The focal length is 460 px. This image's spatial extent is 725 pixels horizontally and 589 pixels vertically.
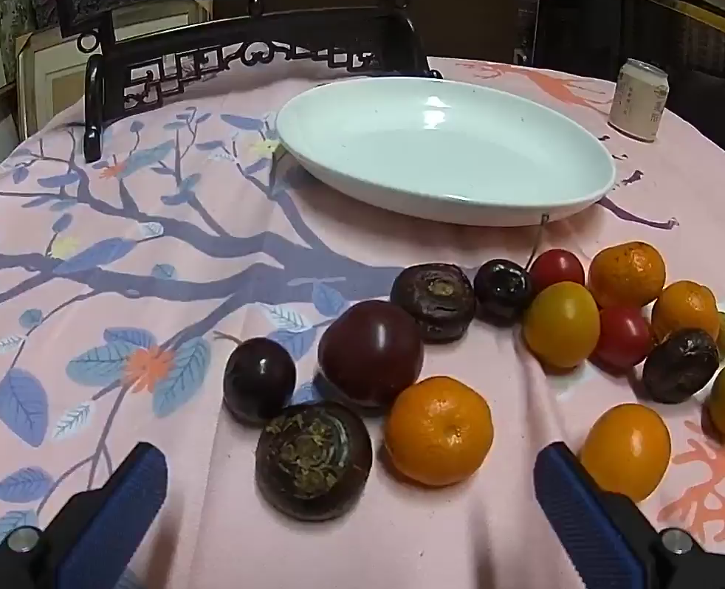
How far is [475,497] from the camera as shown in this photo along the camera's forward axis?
0.149 metres

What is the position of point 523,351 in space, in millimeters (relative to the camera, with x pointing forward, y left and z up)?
(198, -74, -26)

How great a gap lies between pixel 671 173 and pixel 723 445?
33.0 cm

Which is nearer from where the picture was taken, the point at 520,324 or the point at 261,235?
the point at 520,324

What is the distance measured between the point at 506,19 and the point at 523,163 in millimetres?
967

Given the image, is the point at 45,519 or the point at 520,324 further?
the point at 520,324

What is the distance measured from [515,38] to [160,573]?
132.4cm

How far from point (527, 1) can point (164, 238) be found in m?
1.197

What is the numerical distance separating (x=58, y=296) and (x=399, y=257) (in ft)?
0.646

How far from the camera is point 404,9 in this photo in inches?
18.50

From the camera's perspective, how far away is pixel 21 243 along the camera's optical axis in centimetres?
26.0

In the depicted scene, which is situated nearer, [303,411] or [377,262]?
[303,411]

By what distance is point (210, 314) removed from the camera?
8.29 inches

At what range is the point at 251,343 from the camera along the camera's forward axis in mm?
163

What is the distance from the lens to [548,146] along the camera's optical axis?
36.0cm

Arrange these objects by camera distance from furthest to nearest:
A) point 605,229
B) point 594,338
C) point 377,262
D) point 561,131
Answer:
point 561,131
point 605,229
point 377,262
point 594,338

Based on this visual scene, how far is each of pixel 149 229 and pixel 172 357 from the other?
11.5 cm

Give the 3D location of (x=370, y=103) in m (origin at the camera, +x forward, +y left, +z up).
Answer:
(0.395, -0.008, 0.177)

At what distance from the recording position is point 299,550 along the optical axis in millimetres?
132

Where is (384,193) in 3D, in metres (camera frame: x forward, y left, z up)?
(0.236, -0.012, 0.054)

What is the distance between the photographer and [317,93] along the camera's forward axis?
0.364m

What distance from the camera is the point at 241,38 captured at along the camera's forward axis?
1.383 ft

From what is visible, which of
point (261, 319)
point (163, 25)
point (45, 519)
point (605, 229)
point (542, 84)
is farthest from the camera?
point (163, 25)
